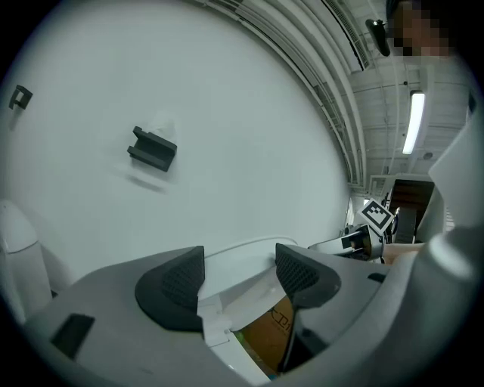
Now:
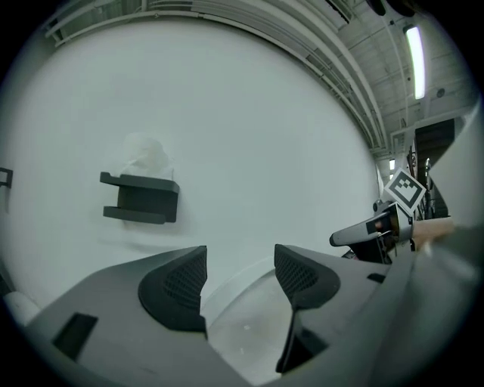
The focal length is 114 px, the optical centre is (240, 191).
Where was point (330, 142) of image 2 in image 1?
[300, 159]
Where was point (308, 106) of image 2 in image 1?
[292, 125]
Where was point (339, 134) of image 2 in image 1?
[314, 156]
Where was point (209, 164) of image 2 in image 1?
[200, 144]
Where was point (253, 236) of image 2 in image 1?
[213, 198]
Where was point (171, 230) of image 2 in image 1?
[163, 176]
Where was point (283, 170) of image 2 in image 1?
[248, 164]
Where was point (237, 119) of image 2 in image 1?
[227, 121]
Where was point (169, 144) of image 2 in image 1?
[179, 124]
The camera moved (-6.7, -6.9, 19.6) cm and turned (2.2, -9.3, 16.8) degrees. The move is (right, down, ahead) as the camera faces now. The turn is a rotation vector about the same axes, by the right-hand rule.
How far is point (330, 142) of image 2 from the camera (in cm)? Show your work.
Match in image 1: (300, 159)
Lens distortion: too large to triangulate
Depth ≈ 64.9 cm
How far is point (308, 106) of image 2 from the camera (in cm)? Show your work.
Match in image 1: (292, 125)
Lens distortion: too large to triangulate
Depth ≈ 59.8 cm
